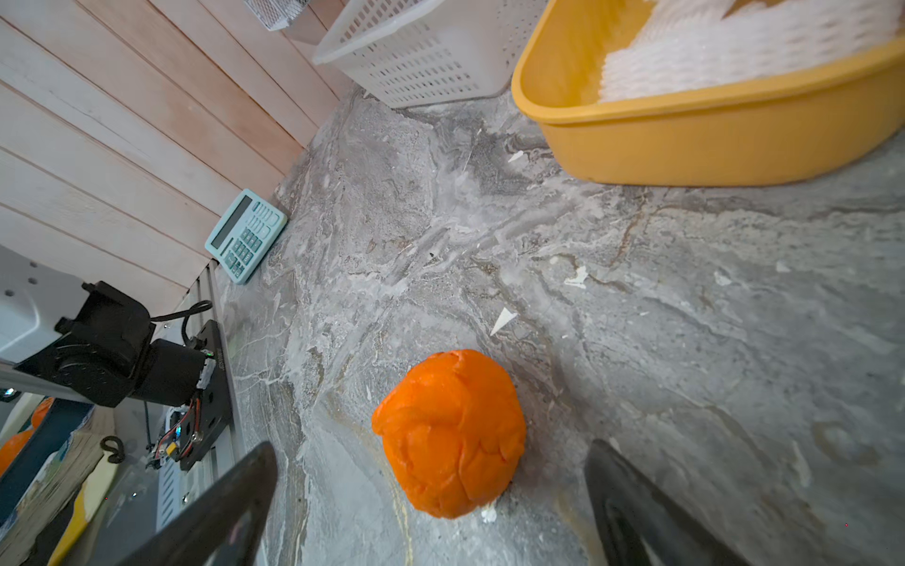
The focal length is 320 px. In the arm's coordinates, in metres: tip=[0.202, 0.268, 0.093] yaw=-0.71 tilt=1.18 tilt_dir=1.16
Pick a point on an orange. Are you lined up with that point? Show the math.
Orange: pixel (448, 421)
Where the gripper would land if lowered vertically: (492, 472)
Offset right in the image ≈ -0.008 m
Offset up in the image ≈ 0.015 m
Image right, in the arm's axes = (cos(yaw), sin(yaw)) = (cos(-0.71), sin(-0.71)) = (0.758, -0.652)
Image up, in the arm's axes = (-sin(yaw), cos(yaw)) = (0.652, 0.758)
Move = offset right * image right + offset up * image up = -0.008 * (0.758, -0.652) + 0.015 * (0.652, 0.758) = (0.004, 0.017) m
New position = tip + move = (0.202, 0.268) + (0.004, 0.017) = (0.206, 0.285) m
Distance to move = sqrt(0.004^2 + 0.017^2) = 0.017 m
Lined up (within 0.02 m)? 0.017 < 0.02, so yes
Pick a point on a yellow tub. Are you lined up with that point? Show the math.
Yellow tub: pixel (771, 130)
Where the gripper would land if lowered vertically: (492, 472)
Offset right in the image ≈ 0.126 m
Offset up in the image ≈ 0.099 m
Image right, in the arm's axes = (cos(yaw), sin(yaw)) = (cos(-0.71), sin(-0.71)) = (0.758, -0.652)
Image up, in the arm's axes = (-sin(yaw), cos(yaw)) = (0.652, 0.758)
Move = offset right * image right + offset up * image up = 0.126 * (0.758, -0.652) + 0.099 * (0.652, 0.758) = (0.160, -0.007) m
New position = tip + move = (0.202, 0.268) + (0.160, -0.007) = (0.362, 0.261) m
Distance to move = sqrt(0.160^2 + (-0.007)^2) = 0.160 m
Lined up (within 0.02 m)? 0.160 >= 0.02, so no
